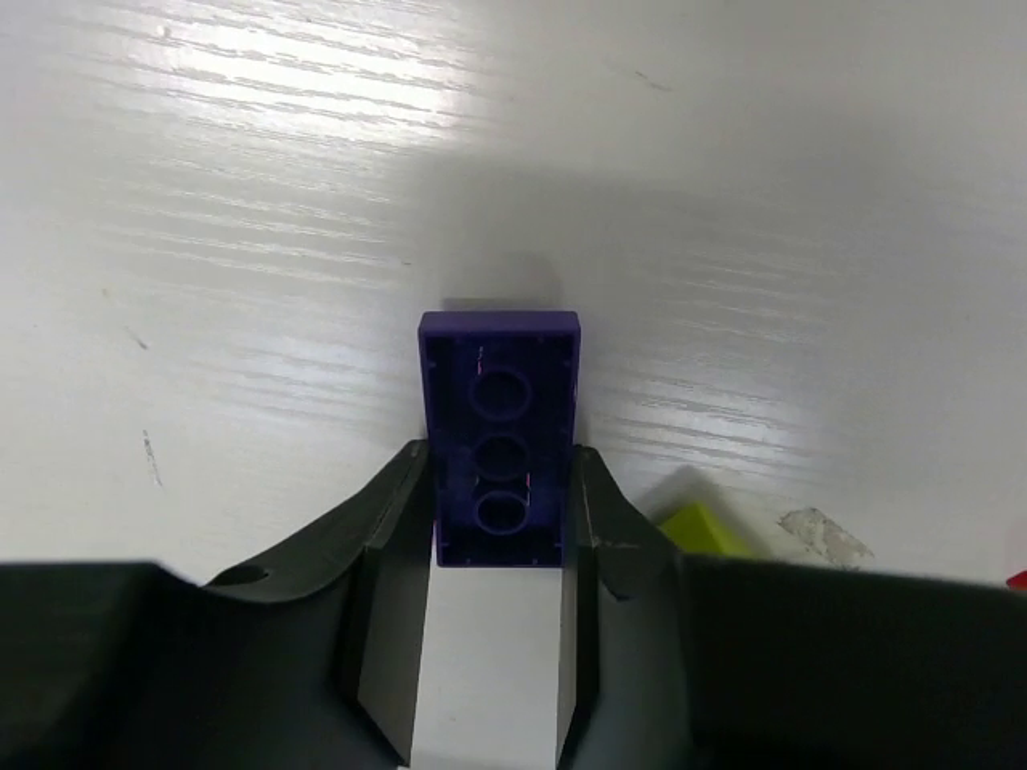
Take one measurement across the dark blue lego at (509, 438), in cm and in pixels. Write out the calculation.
Physical size ~ 3.1 cm
Opposite edges: (429, 438), (572, 438)
Size in pixels = 572 - 429 = 143 px
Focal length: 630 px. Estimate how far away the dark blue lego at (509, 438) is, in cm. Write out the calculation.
Depth = focal length * physical size / size in pixels = 630 * 3.1 / 143 = 13.7 cm
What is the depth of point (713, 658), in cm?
3.2
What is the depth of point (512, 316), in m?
0.129
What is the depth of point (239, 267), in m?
0.132
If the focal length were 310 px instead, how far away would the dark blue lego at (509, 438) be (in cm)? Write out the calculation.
Depth = focal length * physical size / size in pixels = 310 * 3.1 / 143 = 6.7 cm
